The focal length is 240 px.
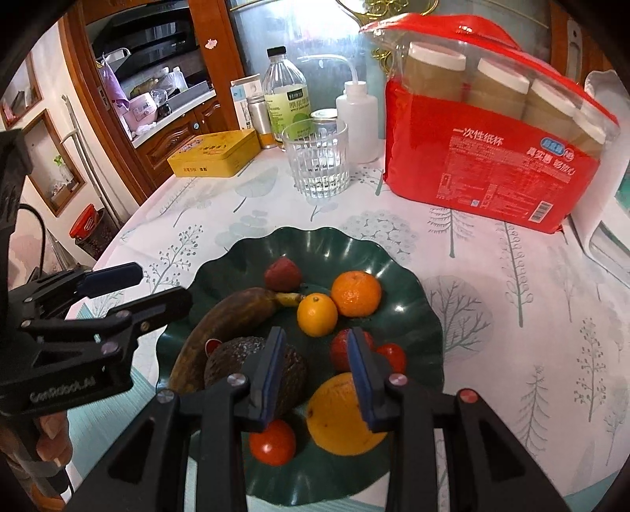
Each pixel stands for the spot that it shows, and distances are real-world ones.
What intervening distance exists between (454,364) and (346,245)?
147 mm

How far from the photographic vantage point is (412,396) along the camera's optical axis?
65mm

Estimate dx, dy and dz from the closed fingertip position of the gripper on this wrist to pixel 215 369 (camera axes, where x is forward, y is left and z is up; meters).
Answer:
(0.003, 0.064, -0.025)

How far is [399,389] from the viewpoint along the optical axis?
0.069 metres

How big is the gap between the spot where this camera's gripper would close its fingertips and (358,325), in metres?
0.075

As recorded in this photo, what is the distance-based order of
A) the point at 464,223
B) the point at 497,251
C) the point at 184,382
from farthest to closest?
the point at 464,223, the point at 497,251, the point at 184,382

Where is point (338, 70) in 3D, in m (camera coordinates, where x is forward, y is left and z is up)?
(0.327, -0.041, 0.368)

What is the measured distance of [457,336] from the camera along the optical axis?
7.08 inches

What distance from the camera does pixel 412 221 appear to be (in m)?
0.263

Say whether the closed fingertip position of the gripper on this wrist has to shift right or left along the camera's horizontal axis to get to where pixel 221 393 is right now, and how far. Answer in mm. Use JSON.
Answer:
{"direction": "left", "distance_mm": 32}

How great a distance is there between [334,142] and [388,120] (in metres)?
0.070

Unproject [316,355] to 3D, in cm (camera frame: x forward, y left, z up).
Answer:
(18.5, 0.0, -6.7)

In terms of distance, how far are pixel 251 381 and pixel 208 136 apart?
0.515 meters

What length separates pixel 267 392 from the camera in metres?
0.075

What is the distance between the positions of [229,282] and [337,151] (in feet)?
0.640

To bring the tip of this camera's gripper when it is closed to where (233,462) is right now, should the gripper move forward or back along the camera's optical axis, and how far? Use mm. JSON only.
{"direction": "back", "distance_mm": 85}

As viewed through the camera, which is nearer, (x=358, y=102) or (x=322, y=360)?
(x=322, y=360)

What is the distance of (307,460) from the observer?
0.136 meters

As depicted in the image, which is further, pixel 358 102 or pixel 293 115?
pixel 293 115

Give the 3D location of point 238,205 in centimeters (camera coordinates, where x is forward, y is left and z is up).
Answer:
(32.4, 11.1, 9.4)

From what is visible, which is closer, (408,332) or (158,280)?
(408,332)

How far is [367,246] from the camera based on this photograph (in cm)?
21.6

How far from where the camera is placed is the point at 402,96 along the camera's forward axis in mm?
170

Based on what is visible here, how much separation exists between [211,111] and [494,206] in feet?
5.315

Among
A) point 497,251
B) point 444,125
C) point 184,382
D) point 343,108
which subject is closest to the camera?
point 184,382

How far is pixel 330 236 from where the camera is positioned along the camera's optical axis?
0.230 meters

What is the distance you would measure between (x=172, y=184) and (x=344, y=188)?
358mm
